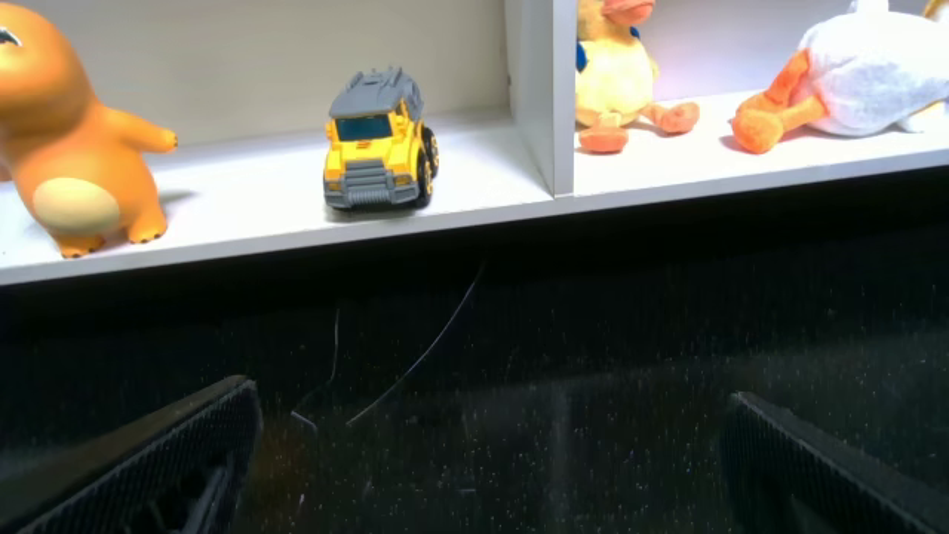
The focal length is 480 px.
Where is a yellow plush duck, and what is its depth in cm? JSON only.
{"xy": [617, 71], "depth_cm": 33.9}
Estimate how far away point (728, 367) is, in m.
0.288
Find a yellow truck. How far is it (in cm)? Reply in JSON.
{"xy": [380, 169], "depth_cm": 27.7}
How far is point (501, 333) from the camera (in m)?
0.334
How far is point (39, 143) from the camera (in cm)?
26.5
